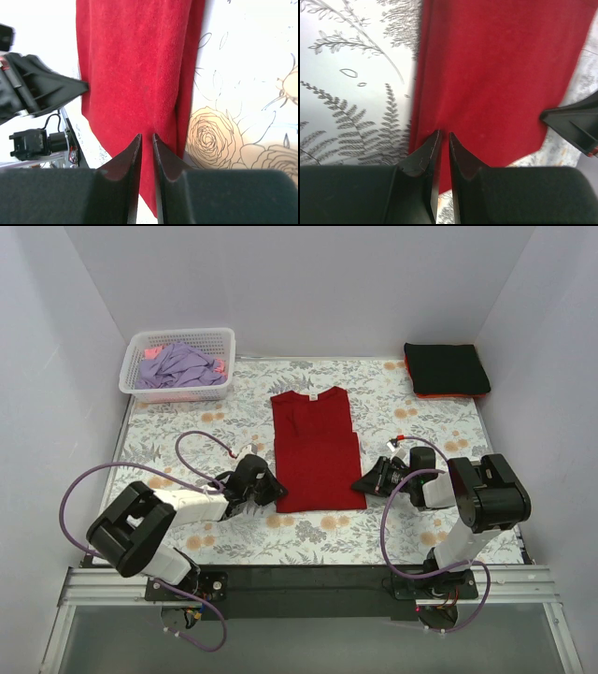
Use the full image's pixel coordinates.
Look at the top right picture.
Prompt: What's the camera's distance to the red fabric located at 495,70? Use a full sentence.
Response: The z-distance from the camera to the red fabric located at 495,70 is 168 millimetres.

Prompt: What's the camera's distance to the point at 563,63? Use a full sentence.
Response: The z-distance from the camera to the point at 563,63 is 249 millimetres.

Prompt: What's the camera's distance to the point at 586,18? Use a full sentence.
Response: The z-distance from the camera to the point at 586,18 is 258 millimetres.

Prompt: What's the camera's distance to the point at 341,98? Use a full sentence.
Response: The z-distance from the camera to the point at 341,98 is 102 millimetres.

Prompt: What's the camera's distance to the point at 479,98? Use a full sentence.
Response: The z-distance from the camera to the point at 479,98 is 163 millimetres.

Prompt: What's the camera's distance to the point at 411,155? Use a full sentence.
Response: The z-distance from the camera to the point at 411,155 is 93 millimetres.

